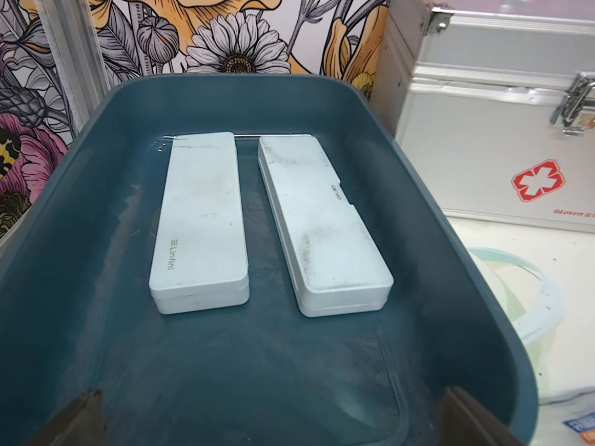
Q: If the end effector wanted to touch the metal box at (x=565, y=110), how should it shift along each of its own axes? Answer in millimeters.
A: 209 right, 38 up and 192 forward
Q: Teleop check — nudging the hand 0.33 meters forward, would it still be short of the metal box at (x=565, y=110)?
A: no
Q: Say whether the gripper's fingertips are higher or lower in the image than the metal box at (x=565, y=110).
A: lower
